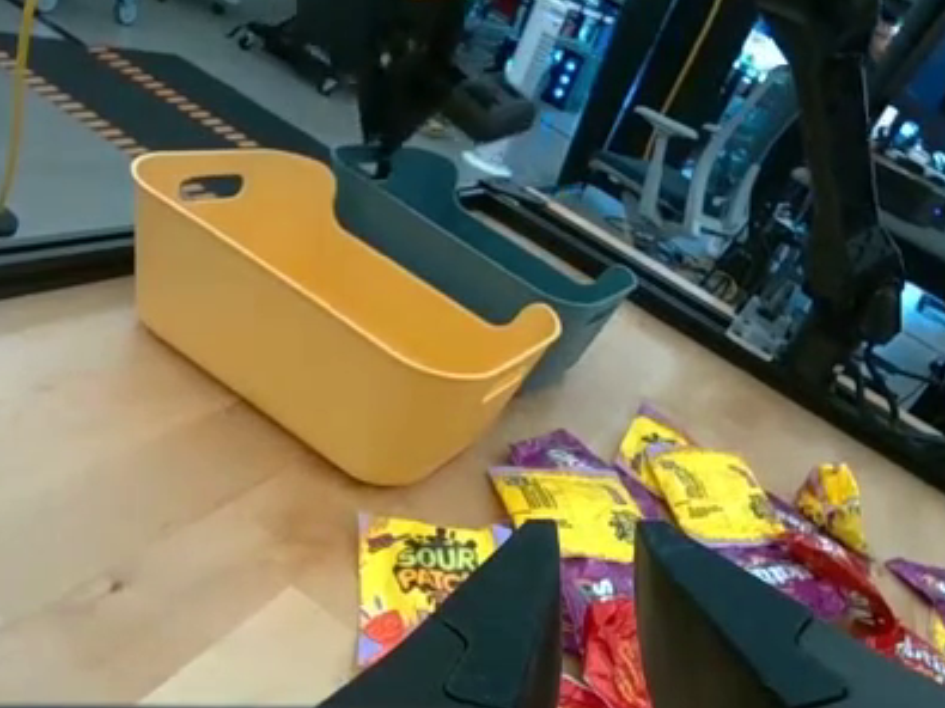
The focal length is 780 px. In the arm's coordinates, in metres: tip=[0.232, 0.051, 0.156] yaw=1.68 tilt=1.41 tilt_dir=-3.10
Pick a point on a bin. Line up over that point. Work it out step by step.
Bin: at (338, 343)
Going straight down, the gripper lands: below the image
Gap right in the image ≈ -0.059 m
Gap up in the image ≈ 0.224 m
Image right, in the arm's axes = (cos(yaw), sin(yaw)) = (cos(1.68), sin(1.68)) = (-0.109, 0.994)
Image up, in the arm's axes = (-sin(yaw), cos(yaw)) = (-0.994, -0.109)
Move = gap right * image right + gap up * image up = -0.059 * (-0.109, 0.994) + 0.224 * (-0.994, -0.109) = (-0.216, -0.083) m
Target = tip + move = (0.232, 0.051) + (-0.216, -0.083) = (0.016, -0.032) m
Distance to move = sqrt((-0.216)^2 + (-0.083)^2) = 0.231 m
Lined up to begin with (within 0.02 m)? 0.231 >= 0.02, so no
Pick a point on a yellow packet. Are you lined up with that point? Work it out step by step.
Yellow packet: at (716, 498)
Going straight down, the gripper lands: below the image
Gap right in the image ≈ 0.177 m
Gap up in the image ≈ 0.305 m
Image right, in the arm's axes = (cos(yaw), sin(yaw)) = (cos(1.68), sin(1.68)) = (-0.109, 0.994)
Image up, in the arm's axes = (-sin(yaw), cos(yaw)) = (-0.994, -0.109)
Move = gap right * image right + gap up * image up = 0.177 * (-0.109, 0.994) + 0.305 * (-0.994, -0.109) = (-0.322, 0.143) m
Target = tip + move = (0.232, 0.051) + (-0.322, 0.143) = (-0.090, 0.194) m
Distance to move = sqrt((-0.322)^2 + 0.143^2) = 0.352 m
Lined up (within 0.02 m)? 0.352 >= 0.02, so no
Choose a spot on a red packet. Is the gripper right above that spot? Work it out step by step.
Red packet: at (613, 661)
Going straight down, the gripper lands: below the image
Gap right in the image ≈ 0.090 m
Gap up in the image ≈ 0.141 m
Image right, in the arm's axes = (cos(yaw), sin(yaw)) = (cos(1.68), sin(1.68)) = (-0.109, 0.994)
Image up, in the arm's axes = (-sin(yaw), cos(yaw)) = (-0.994, -0.109)
Move = gap right * image right + gap up * image up = 0.090 * (-0.109, 0.994) + 0.141 * (-0.994, -0.109) = (-0.150, 0.074) m
Target = tip + move = (0.232, 0.051) + (-0.150, 0.074) = (0.082, 0.125) m
Distance to move = sqrt((-0.150)^2 + 0.074^2) = 0.167 m
Lined up (within 0.02 m)? 0.167 >= 0.02, so no
